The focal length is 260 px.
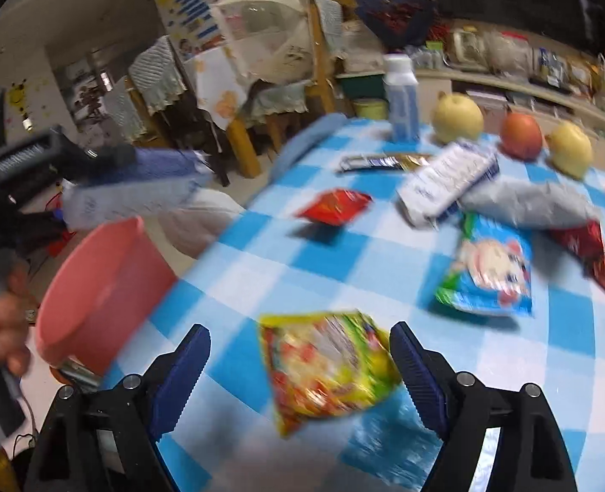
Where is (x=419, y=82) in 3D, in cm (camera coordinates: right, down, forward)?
(57.5, -81.6, 101.0)

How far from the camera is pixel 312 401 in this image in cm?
11.4

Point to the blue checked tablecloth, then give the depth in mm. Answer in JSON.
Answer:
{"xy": [258, 265], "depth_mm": 236}

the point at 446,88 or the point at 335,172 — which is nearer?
the point at 335,172

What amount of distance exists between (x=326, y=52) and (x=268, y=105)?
45.4 cm

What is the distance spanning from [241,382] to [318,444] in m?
0.068

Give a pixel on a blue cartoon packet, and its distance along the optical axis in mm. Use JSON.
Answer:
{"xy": [491, 269], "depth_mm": 140}

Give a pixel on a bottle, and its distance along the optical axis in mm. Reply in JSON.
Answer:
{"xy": [402, 104], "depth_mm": 312}

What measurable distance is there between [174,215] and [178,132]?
1255 millimetres

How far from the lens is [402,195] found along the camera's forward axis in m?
0.232

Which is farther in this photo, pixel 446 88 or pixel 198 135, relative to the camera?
pixel 198 135

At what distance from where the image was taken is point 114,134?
2380mm

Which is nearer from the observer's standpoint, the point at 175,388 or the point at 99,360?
the point at 175,388

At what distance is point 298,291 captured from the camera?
0.204 meters

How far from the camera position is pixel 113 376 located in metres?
0.175

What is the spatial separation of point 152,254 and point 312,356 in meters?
0.223

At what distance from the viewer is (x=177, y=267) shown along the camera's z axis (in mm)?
1042

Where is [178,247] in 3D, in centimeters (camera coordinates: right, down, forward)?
(-22.8, 0.1, 44.2)

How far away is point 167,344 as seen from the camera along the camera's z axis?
0.193 meters

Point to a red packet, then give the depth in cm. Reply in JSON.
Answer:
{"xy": [334, 206], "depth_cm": 23.3}

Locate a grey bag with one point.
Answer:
(525,206)

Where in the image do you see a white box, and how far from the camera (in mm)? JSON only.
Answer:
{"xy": [449, 180], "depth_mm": 221}

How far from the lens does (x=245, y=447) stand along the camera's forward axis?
0.399ft
